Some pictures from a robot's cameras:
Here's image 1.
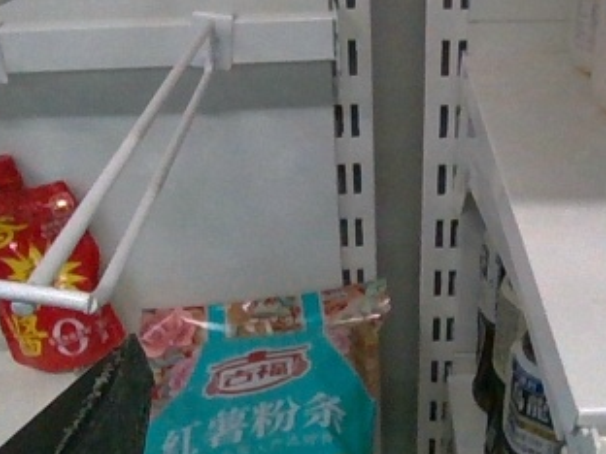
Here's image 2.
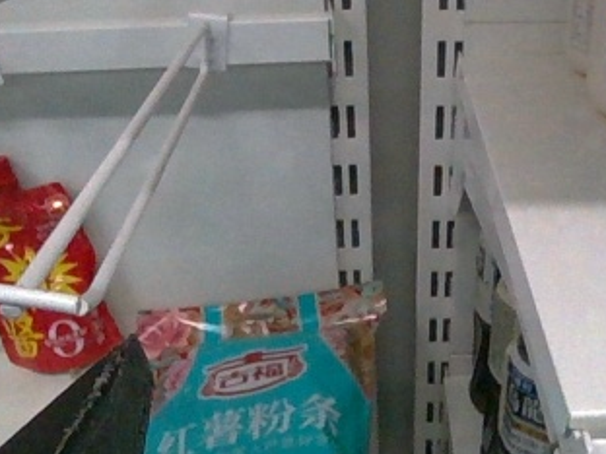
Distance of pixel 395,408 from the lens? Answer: Somewhere near 74.2 cm.
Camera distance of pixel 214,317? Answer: Looks like 64.5 cm.
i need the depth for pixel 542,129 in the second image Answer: Roughly 42.7 cm from the viewpoint.
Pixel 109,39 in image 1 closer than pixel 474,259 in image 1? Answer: Yes.
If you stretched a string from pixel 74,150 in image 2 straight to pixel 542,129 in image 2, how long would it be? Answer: I get 33.4 cm.
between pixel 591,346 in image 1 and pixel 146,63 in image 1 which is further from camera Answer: The more distant is pixel 146,63 in image 1.
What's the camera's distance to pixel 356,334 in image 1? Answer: I'd estimate 60.5 cm.
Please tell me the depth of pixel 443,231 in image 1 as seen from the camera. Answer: 62.5 cm, roughly.
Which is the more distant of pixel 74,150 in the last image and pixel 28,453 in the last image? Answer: That would be pixel 74,150 in the last image.
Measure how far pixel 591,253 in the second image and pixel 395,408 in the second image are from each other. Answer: Around 45.3 cm, point to point.
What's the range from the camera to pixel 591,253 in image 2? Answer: Around 31.9 cm.
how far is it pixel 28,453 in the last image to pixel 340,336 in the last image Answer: Roughly 52.7 cm.
